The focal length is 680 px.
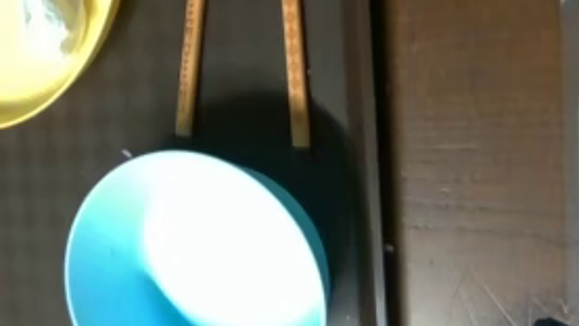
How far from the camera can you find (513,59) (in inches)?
10.76

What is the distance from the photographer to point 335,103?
0.964ft

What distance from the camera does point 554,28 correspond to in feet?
0.878

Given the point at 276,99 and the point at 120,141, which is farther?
the point at 120,141

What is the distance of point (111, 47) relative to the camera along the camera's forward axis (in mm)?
328

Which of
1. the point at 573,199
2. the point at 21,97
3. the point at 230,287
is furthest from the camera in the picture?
the point at 21,97

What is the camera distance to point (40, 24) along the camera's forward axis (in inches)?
12.17

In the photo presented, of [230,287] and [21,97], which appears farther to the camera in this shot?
[21,97]

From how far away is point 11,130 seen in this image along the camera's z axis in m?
0.356

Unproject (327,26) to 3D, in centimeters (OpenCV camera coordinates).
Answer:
(1.5, -5.8, 29.1)

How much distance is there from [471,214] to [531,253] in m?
0.026

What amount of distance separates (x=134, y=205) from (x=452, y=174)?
137mm

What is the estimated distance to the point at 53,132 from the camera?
34.6 centimetres

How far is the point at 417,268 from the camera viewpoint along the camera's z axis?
0.294 metres

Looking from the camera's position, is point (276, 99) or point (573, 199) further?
point (276, 99)

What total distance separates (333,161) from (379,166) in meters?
0.019

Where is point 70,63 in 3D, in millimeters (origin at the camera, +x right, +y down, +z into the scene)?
(-111, -50, 330)

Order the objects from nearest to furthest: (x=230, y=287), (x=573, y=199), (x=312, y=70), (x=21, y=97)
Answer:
1. (x=573, y=199)
2. (x=312, y=70)
3. (x=230, y=287)
4. (x=21, y=97)

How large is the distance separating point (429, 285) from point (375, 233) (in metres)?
0.030

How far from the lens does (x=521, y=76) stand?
27.3 centimetres

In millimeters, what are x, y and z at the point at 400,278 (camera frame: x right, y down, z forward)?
(44, 48, 297)

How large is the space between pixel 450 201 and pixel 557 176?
0.128 feet
